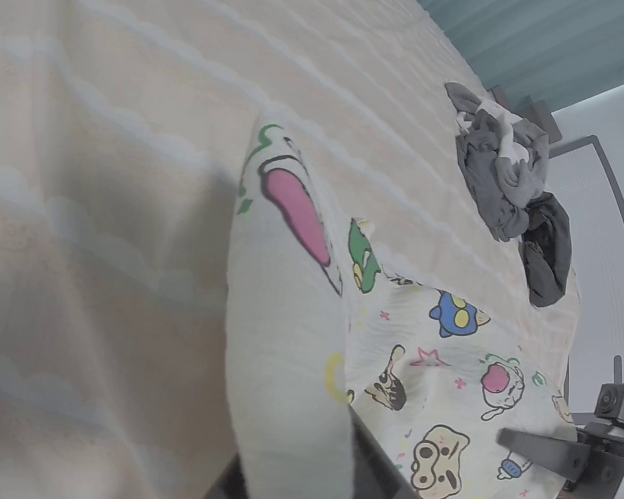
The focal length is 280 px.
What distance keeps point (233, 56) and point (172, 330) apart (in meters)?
0.204

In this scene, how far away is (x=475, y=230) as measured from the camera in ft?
1.338

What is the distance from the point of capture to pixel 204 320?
5.13 inches

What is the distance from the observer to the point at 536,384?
0.487ft

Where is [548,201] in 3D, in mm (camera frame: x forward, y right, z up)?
(578, 618, 126)

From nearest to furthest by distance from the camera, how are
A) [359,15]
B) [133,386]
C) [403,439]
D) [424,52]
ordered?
1. [133,386]
2. [403,439]
3. [359,15]
4. [424,52]

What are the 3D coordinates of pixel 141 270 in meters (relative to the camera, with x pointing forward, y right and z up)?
(0.119, -0.082, -0.010)

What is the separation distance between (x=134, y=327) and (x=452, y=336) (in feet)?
0.623

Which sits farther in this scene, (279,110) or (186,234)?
(279,110)

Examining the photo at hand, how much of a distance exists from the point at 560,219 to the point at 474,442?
0.714 m

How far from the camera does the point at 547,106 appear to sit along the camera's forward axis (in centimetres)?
133.8

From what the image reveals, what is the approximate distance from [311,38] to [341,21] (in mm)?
110

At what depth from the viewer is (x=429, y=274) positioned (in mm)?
280

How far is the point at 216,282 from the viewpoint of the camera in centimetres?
14.2

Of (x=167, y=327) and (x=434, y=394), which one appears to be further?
(x=434, y=394)

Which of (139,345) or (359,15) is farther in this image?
(359,15)

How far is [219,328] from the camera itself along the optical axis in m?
0.134

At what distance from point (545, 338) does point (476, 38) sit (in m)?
1.419

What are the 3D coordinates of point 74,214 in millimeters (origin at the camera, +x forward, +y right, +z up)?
(104, -112, 17)

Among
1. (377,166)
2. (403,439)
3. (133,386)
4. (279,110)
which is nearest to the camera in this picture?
(133,386)

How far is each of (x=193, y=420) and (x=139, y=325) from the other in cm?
5.0

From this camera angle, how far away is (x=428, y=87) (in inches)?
17.86

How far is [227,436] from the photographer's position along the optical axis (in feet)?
0.374
